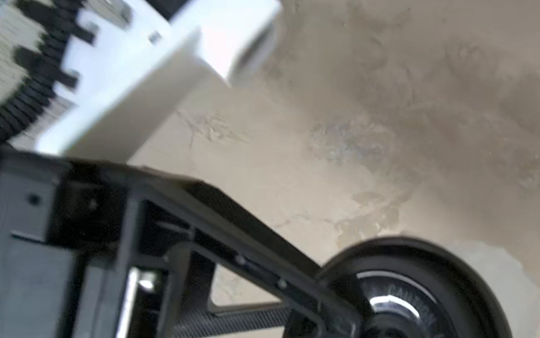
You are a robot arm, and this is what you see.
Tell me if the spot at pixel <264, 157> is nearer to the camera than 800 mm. yes
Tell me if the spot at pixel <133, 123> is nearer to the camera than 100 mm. no
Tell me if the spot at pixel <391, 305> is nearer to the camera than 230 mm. yes
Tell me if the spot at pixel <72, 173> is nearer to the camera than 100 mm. no
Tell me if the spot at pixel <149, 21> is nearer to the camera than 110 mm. no
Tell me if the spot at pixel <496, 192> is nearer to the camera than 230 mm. no
